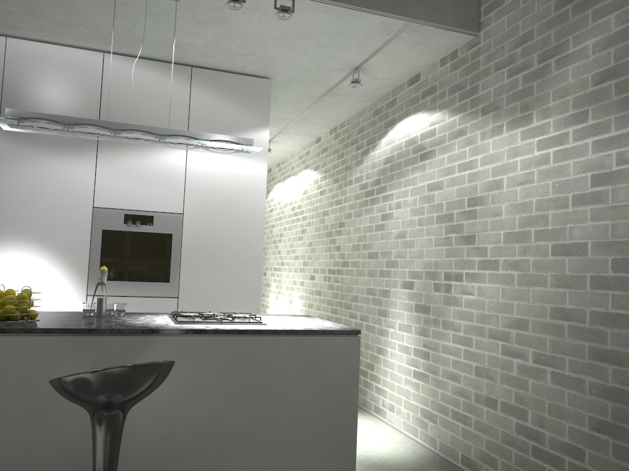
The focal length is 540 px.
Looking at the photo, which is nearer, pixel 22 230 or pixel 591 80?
pixel 591 80

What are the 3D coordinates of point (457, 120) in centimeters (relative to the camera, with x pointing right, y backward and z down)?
(105, -399, -84)

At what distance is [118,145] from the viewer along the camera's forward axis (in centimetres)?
441

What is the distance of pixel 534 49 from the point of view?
3.27 m

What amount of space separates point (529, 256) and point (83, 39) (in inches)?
142

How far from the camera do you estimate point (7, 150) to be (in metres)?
4.14

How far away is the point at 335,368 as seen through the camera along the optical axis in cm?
291

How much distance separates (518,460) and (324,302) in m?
3.40

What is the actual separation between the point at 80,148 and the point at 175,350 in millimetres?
2396

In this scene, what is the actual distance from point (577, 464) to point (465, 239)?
1.57 m

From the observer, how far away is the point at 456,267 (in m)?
3.89

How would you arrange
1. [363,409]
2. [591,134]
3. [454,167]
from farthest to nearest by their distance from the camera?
[363,409] → [454,167] → [591,134]

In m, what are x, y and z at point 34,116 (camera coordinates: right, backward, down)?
(-1.58, -3.08, -0.67)

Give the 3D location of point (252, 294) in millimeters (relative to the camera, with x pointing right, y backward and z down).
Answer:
(-534, -4716, 508)

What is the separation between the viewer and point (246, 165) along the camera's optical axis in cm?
475

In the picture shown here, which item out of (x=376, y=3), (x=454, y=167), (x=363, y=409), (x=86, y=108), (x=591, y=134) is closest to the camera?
(x=591, y=134)

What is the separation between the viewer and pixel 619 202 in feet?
8.66

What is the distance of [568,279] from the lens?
2.91 meters

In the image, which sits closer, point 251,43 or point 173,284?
point 251,43

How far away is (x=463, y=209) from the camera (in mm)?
3858

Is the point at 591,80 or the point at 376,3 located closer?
the point at 591,80

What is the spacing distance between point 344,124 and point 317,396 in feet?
12.8

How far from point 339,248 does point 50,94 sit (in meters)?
3.19
